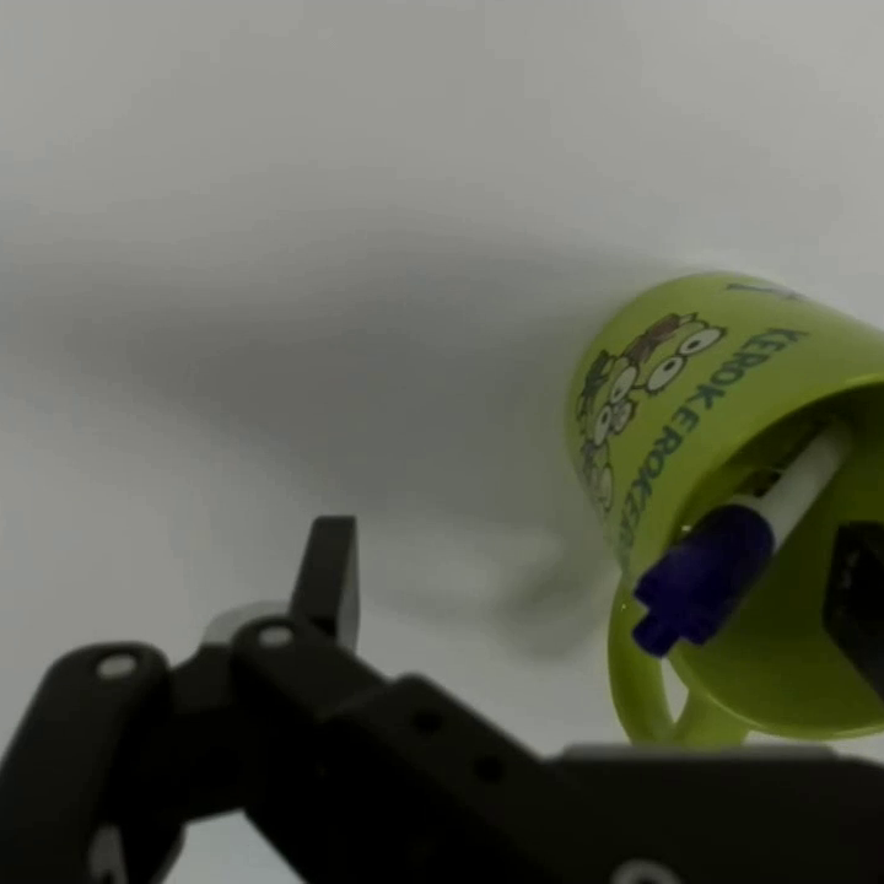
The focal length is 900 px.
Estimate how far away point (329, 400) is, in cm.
25.9
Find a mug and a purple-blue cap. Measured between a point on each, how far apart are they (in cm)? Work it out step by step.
Mug: at (723, 364), depth: about 19.1 cm
Purple-blue cap: at (690, 587), depth: about 16.2 cm
Gap across the image: about 4.6 cm
Depth gap = 19.1 - 16.2 = 2.9 cm
Straight-line distance = sqrt(gap across the image^2 + depth gap^2) = sqrt(4.6^2 + 2.9^2) = 5.4 cm
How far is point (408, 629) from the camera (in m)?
0.29
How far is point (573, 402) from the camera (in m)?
0.25
